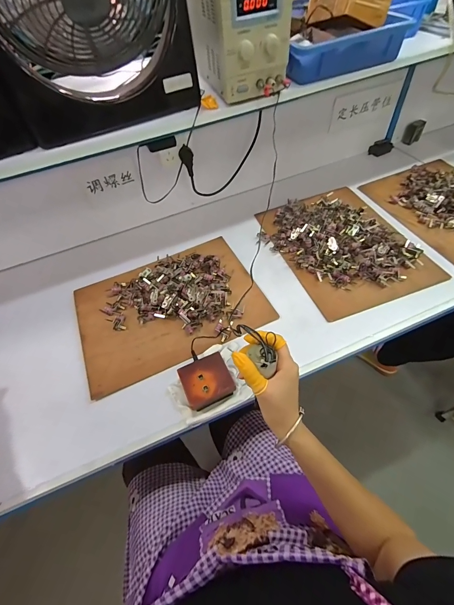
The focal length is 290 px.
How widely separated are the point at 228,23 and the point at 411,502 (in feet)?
5.19

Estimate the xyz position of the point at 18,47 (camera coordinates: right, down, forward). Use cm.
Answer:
(-31.4, -38.4, 44.1)

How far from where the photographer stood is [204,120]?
0.54 m

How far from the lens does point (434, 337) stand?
107.3 cm

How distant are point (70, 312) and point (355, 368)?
4.060 feet

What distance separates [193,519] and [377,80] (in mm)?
1137

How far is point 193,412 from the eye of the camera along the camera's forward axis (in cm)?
50.6

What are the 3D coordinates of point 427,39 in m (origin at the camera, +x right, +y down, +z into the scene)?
(0.460, -0.602, 0.672)

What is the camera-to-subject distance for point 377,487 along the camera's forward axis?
47.58 inches

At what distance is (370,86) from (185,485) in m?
1.10

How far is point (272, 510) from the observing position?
43.7cm

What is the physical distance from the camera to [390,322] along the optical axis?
583mm

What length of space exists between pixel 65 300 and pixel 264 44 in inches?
25.17

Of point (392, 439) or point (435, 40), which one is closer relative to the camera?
point (435, 40)

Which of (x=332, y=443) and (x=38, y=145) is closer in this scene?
(x=38, y=145)

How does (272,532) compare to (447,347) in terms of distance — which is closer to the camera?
(272,532)

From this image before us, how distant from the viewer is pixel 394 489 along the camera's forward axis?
118.1cm

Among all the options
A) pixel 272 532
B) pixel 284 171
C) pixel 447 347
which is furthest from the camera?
pixel 447 347

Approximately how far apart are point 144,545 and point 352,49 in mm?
975

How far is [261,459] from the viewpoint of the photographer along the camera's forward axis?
0.55 metres

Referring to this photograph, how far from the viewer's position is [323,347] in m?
0.57

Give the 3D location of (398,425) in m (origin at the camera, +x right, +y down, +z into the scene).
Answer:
(0.707, 0.507, 1.207)

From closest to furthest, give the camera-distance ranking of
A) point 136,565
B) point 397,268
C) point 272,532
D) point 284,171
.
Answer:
point 272,532
point 136,565
point 397,268
point 284,171
